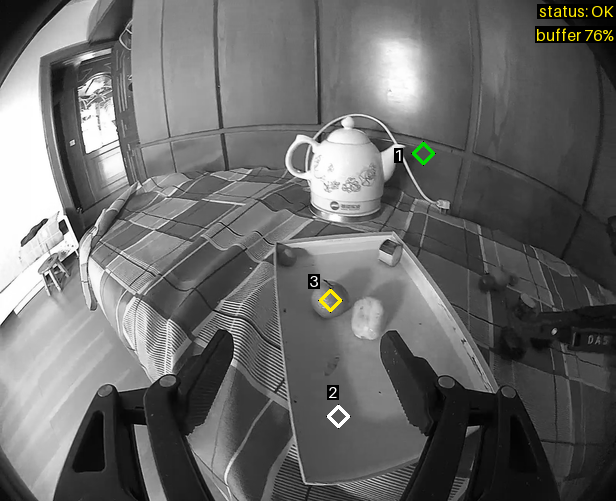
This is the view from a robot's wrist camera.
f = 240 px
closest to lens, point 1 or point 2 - point 2
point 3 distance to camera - 0.248 meters
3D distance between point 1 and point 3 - 0.454 meters
